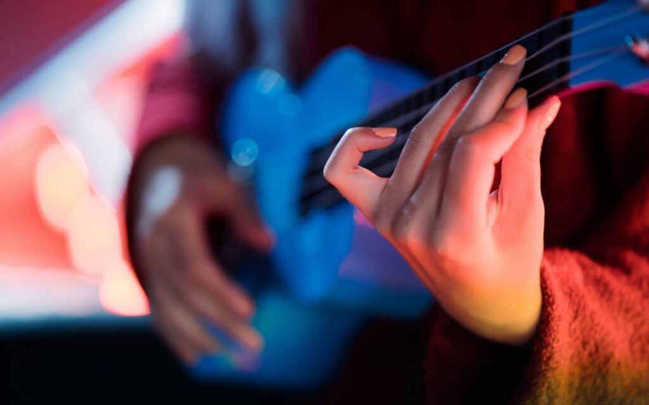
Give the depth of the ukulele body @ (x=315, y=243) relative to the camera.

roughly 27.0 inches

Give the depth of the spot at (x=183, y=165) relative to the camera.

roughly 32.3 inches

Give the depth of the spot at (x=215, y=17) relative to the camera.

roughly 35.6 inches

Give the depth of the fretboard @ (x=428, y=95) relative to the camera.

roughly 19.5 inches

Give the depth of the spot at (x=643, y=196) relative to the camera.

roughly 18.2 inches

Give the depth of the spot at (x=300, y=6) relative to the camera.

roughly 30.4 inches

